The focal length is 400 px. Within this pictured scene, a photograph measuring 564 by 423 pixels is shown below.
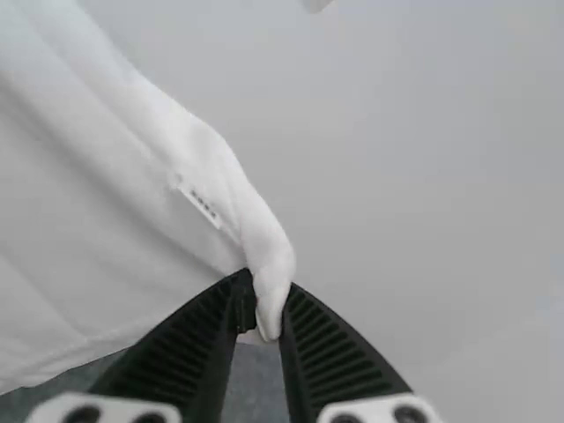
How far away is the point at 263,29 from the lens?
41.4cm

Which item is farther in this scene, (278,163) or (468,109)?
(278,163)

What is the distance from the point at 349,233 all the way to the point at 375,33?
229 millimetres

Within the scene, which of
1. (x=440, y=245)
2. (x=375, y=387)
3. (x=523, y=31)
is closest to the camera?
(x=375, y=387)

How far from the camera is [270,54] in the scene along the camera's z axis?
422 millimetres

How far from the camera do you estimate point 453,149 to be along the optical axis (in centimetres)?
43.8

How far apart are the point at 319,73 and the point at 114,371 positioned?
39.7cm

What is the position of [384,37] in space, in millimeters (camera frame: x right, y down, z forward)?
(97, -180, 412)

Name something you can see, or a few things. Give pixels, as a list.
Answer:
- small sewn tag (202, 204)

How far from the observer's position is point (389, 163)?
448 mm

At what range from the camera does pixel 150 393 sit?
80 mm

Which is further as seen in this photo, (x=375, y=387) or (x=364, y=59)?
(x=364, y=59)

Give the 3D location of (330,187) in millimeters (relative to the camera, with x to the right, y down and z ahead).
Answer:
(47, -30, 475)

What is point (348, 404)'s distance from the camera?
0.07 m

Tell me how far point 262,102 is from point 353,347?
1.258 ft

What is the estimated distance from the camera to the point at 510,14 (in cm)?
39.8

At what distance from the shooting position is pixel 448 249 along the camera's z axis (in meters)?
0.49

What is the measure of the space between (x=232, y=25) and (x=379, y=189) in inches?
9.33
